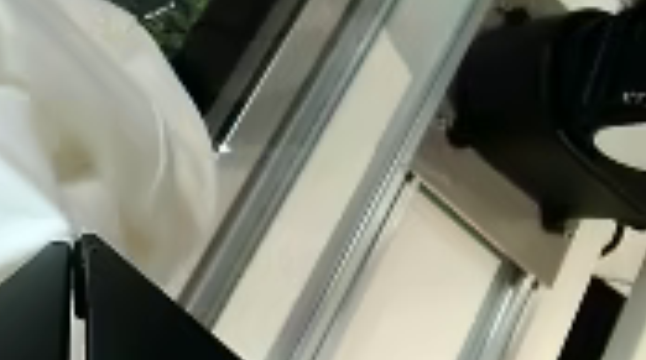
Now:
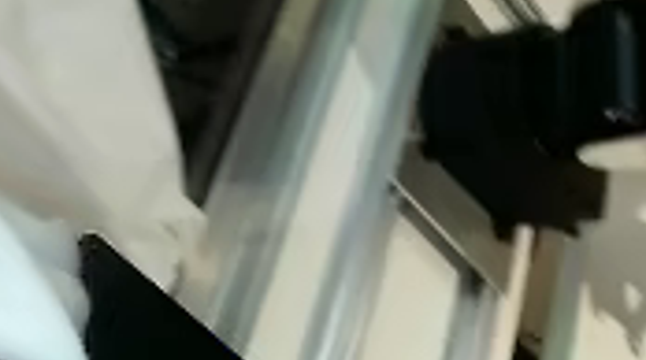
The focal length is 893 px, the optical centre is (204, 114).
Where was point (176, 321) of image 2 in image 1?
on the gripper
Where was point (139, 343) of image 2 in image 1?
on the gripper
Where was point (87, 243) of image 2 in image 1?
on the gripper
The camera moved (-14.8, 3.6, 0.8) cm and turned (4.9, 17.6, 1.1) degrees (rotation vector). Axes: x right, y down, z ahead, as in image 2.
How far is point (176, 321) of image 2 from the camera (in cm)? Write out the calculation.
In image 1: it moves with the camera, so can't triangulate
Depth by eye: about 12.5 cm
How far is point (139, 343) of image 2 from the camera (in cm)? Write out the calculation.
In image 1: it moves with the camera, so can't triangulate
Depth by eye: about 11.6 cm
